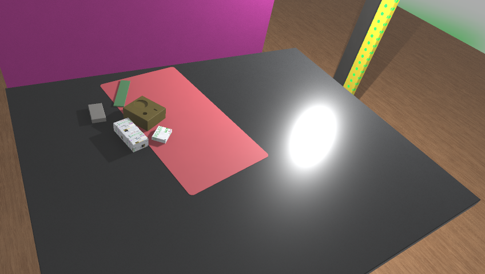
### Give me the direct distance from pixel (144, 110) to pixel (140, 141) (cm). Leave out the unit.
12.2

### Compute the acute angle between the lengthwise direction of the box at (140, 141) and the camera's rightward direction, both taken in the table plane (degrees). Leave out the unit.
46

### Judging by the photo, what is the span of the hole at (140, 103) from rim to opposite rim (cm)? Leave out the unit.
4.1

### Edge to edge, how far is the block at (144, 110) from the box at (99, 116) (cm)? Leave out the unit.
5.0

